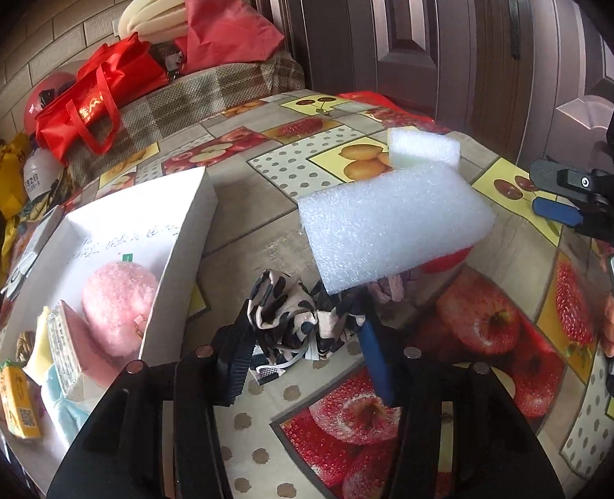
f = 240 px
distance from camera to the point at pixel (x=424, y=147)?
12.9 centimeters
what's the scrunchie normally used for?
It's used for tying back hair.
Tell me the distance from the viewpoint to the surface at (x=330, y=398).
10.5 centimeters
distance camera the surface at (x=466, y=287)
13.5 centimeters
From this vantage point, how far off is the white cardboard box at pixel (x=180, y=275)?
13.9 centimeters
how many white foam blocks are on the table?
There are two white foam blocks.
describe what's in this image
A gripper is reaching over a table with a fruit-print cover, with a patterned scrunchie and white foam blocks in front of it and an open white box of small items on the left.
